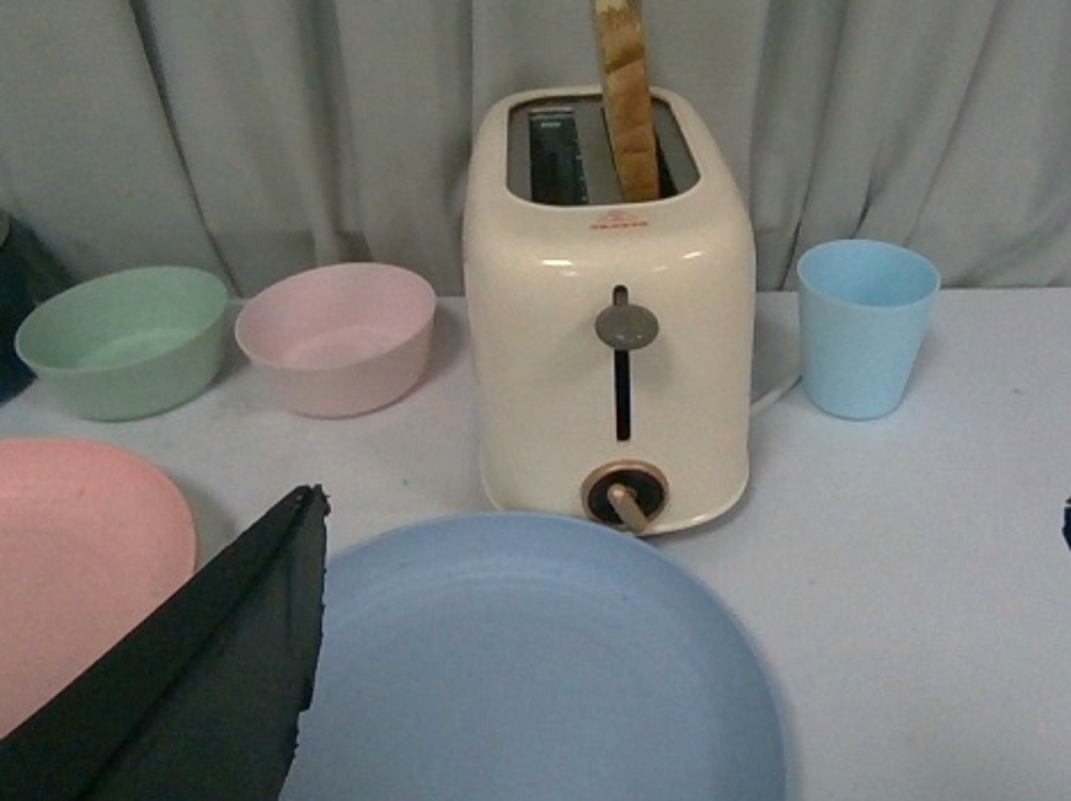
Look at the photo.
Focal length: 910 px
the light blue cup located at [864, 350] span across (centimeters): 6.6
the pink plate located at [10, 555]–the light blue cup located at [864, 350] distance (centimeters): 43.8
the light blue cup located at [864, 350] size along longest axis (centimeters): 10.3
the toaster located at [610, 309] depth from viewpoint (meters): 0.352
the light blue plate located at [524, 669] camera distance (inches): 14.6
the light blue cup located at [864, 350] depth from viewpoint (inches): 19.1
